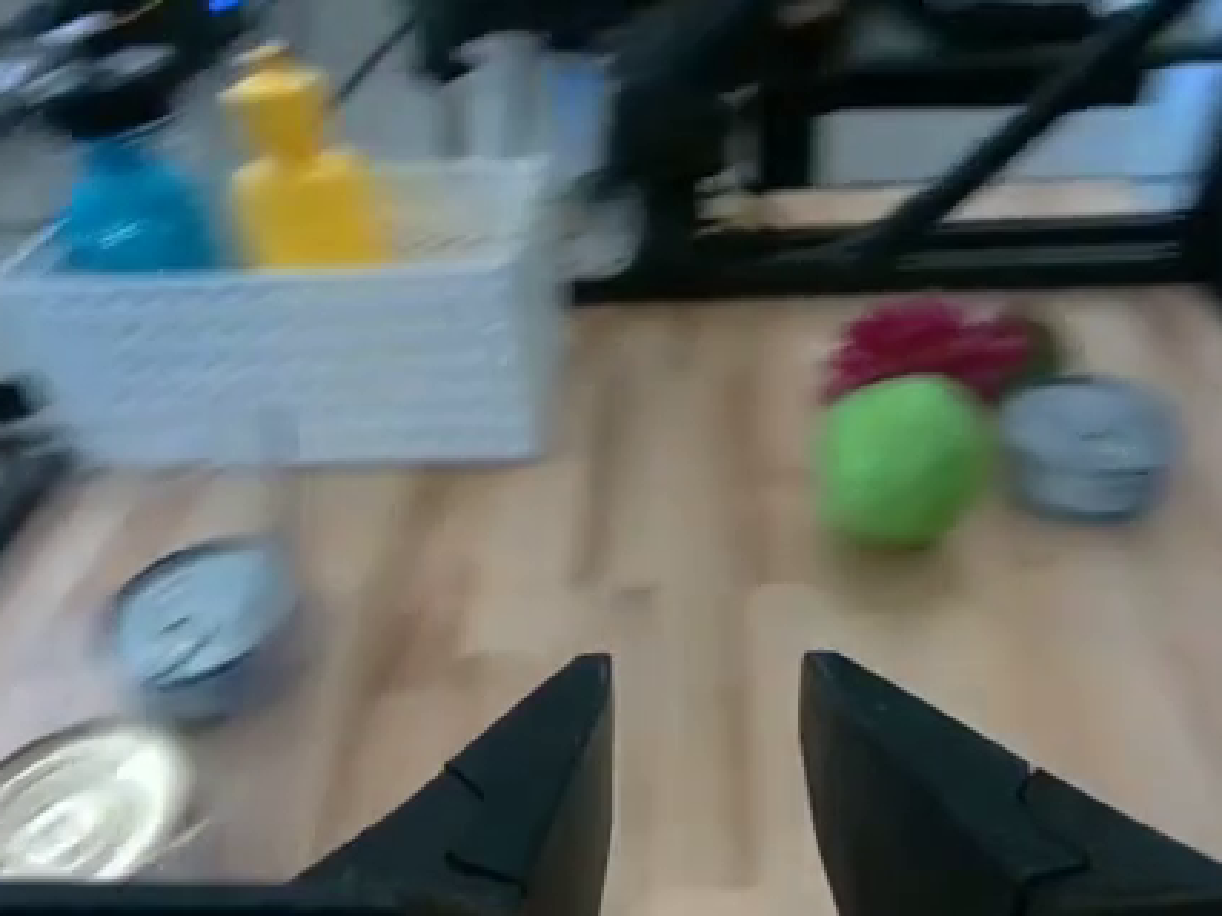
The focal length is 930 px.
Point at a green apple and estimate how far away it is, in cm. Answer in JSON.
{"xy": [902, 439], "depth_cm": 41.7}
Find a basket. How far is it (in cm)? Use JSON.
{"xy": [396, 359], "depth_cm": 49.0}
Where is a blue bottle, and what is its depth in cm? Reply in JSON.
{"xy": [135, 227], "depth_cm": 51.4}
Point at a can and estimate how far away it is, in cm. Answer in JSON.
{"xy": [78, 814], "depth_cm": 32.6}
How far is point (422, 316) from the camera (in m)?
0.47
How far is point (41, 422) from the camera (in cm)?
54.1
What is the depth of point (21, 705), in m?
0.42
